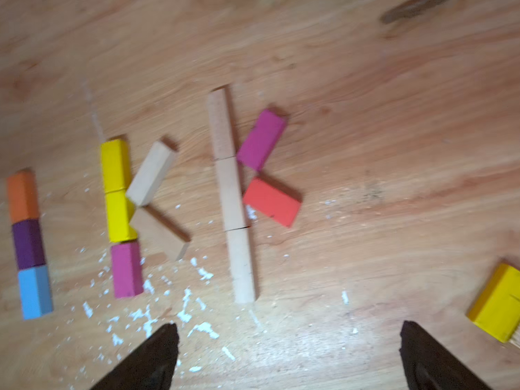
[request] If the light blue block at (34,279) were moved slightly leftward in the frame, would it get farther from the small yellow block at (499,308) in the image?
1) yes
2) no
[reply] 1
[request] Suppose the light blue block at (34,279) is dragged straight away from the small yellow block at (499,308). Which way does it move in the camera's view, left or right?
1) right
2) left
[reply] 2
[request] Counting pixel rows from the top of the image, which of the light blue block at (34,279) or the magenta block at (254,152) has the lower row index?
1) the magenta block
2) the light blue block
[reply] 1
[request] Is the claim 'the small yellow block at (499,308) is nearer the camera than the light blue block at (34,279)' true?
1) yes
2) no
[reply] 1
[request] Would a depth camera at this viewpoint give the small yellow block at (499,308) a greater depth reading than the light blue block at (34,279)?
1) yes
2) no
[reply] 2
